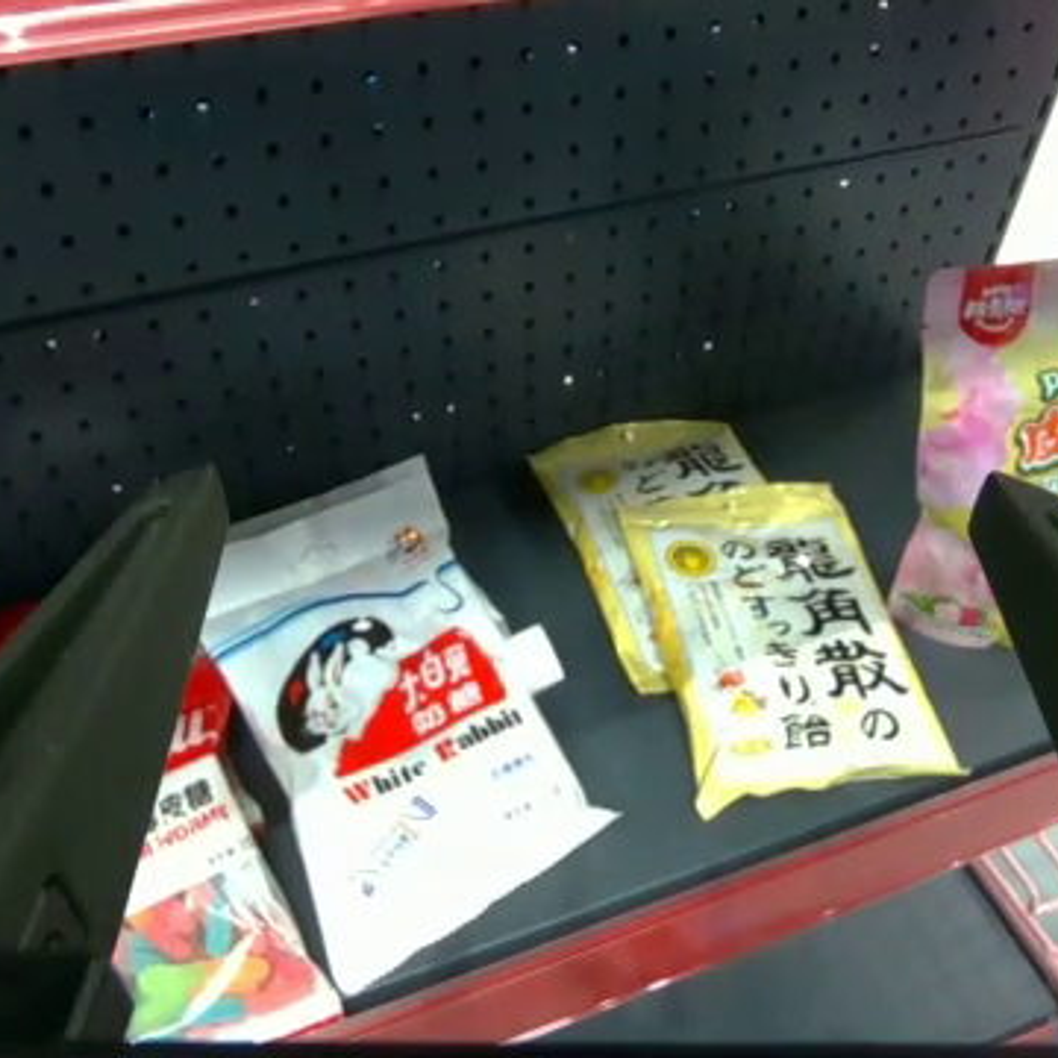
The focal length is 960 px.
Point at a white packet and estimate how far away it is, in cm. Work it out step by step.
Pixel: (354, 636)
Edges: (269, 516), (480, 910)
Size in pixels = sqrt((480 - 269)**2 + (910 - 516)**2) = 447 px
Real size ~ 22.3 cm
Distance = focal length * real size / size in pixels = 960 * 22.3 / 447 = 47.9 cm
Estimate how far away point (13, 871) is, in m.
0.07
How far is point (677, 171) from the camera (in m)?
0.52
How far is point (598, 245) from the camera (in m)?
0.53
